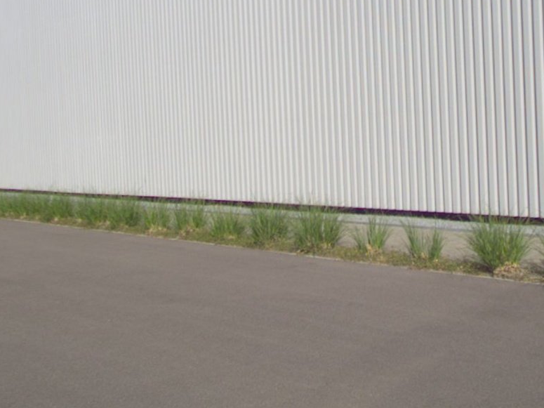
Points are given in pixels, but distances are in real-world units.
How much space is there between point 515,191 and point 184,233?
15.3 ft

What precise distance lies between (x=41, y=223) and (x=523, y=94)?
911cm

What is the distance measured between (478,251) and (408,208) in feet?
9.27

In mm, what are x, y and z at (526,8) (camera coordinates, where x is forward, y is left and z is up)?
(8475, -3252, 2406)

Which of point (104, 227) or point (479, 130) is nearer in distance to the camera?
point (479, 130)

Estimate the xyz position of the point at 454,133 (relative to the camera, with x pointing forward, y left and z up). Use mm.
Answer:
(9502, -2548, 951)

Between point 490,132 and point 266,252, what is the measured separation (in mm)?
3337

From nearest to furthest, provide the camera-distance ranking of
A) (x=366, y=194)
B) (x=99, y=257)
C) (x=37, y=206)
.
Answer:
(x=99, y=257) < (x=366, y=194) < (x=37, y=206)

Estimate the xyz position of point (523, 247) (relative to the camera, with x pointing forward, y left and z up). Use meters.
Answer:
(6.41, -2.37, -0.40)

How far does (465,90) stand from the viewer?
9313 mm

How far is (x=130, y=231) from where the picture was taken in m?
11.5

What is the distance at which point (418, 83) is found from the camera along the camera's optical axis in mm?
9891

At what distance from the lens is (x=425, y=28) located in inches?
382

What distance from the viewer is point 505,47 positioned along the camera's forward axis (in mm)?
8783

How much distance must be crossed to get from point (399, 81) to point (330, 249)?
3.18 meters

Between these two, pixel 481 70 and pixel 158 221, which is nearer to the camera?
pixel 481 70

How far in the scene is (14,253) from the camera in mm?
10499

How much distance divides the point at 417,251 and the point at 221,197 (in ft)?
22.4

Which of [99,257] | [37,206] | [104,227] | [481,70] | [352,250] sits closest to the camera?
[352,250]

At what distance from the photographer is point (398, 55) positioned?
1010 centimetres

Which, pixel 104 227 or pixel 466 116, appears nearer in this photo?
pixel 466 116

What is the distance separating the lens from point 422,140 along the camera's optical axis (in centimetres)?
993

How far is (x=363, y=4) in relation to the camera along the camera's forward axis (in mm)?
10531
